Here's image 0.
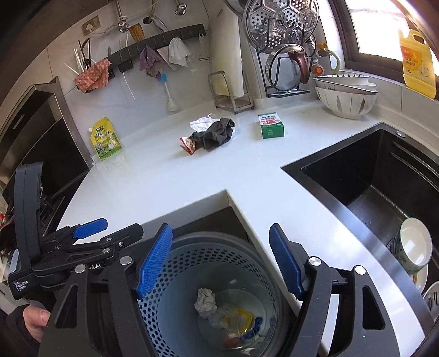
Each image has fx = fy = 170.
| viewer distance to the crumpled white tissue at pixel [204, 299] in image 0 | 0.355 metres. |
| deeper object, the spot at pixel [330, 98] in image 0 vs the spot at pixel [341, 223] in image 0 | The spot at pixel [330, 98] in image 0. |
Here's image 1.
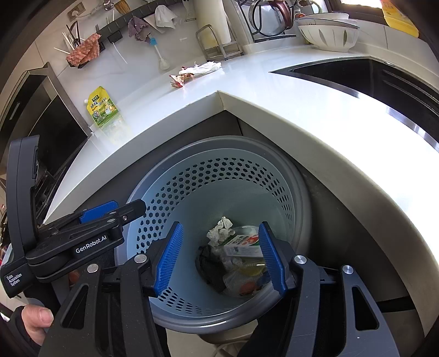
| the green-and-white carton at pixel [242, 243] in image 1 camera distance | 0.338 metres. |
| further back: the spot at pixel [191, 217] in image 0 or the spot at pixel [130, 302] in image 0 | The spot at pixel [191, 217] in image 0. |
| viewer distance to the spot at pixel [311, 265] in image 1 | 0.067 metres. |
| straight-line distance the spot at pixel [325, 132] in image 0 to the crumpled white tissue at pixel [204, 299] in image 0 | 0.498 metres. |
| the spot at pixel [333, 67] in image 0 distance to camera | 0.429 metres. |
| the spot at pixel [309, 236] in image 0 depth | 0.156 metres. |
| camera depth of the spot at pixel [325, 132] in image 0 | 0.321 metres. |
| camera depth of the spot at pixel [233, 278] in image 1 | 0.332 metres. |
